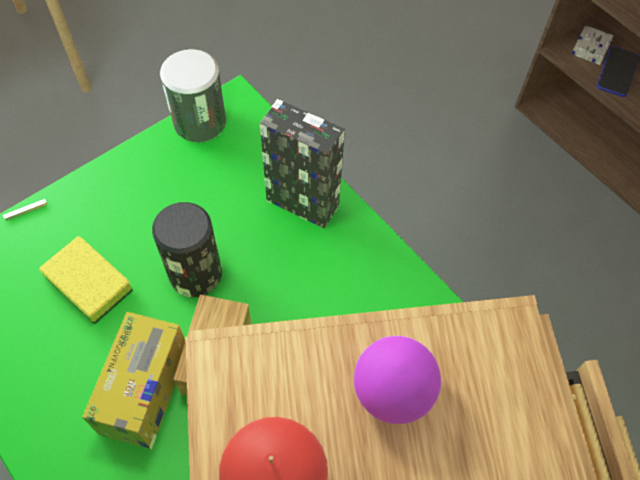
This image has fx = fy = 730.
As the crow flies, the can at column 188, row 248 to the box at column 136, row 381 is six inches.
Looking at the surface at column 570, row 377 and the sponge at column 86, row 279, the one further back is the sponge at column 86, row 279.
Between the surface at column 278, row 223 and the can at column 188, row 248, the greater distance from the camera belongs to the surface at column 278, row 223.
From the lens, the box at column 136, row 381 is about thirty inches away.
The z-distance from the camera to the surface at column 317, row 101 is seventy-nine inches.
